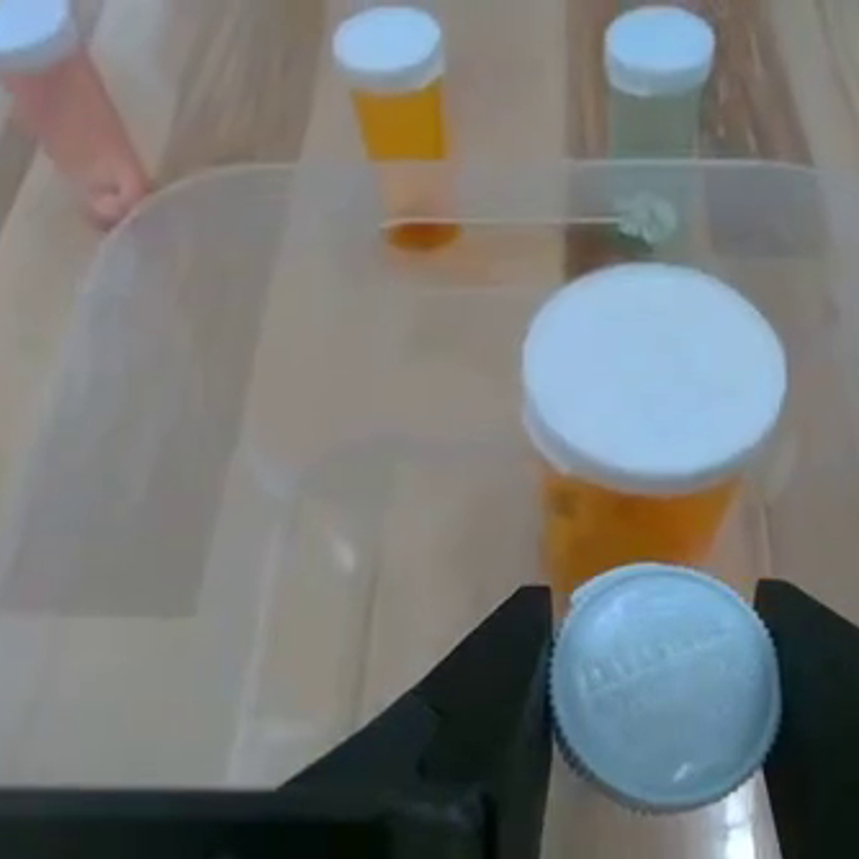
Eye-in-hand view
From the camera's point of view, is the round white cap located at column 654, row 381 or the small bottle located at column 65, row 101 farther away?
The small bottle.
